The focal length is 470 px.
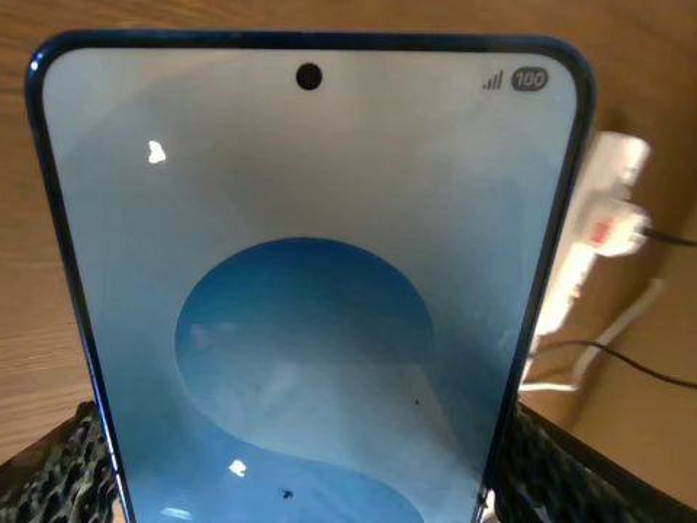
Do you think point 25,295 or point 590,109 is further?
point 25,295

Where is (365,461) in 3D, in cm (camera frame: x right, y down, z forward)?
(0.3, 3.7, 8.7)

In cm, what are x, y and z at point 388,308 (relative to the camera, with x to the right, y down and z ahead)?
(0.6, 0.7, 7.5)

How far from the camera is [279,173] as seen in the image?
6.5cm

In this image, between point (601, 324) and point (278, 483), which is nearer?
point (278, 483)

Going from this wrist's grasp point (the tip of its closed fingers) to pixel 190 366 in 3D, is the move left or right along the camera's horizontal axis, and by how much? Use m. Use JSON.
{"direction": "left", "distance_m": 0.017}

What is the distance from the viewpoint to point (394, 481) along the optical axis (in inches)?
3.52

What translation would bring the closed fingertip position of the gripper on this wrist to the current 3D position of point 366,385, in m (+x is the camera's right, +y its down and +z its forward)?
(0.012, -0.013, -0.014)

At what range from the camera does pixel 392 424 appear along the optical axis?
0.084 meters

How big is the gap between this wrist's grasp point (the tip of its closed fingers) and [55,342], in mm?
167

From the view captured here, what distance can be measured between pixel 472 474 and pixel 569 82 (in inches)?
2.70

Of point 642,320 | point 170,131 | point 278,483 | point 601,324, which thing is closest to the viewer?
point 170,131

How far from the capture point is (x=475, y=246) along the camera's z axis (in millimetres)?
72

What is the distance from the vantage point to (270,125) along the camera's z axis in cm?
6.2

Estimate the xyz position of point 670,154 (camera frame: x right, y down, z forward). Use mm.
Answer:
(383, -128, 593)

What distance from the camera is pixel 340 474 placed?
88 millimetres

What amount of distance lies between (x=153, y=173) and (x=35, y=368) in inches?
7.58

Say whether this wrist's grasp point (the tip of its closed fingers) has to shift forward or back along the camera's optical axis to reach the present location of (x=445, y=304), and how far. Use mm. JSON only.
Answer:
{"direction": "back", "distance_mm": 20}

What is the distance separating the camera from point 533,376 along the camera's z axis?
628 millimetres

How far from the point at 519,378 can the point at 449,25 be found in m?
0.253

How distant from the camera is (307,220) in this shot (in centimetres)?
6.8

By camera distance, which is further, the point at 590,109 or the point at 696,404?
the point at 696,404

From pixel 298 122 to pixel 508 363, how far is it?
0.170ft

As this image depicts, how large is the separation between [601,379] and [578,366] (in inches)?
5.92

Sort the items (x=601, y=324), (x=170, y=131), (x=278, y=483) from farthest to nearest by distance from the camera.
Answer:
1. (x=601, y=324)
2. (x=278, y=483)
3. (x=170, y=131)

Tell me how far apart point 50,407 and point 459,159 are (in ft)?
0.772

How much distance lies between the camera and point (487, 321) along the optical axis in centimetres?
7.7
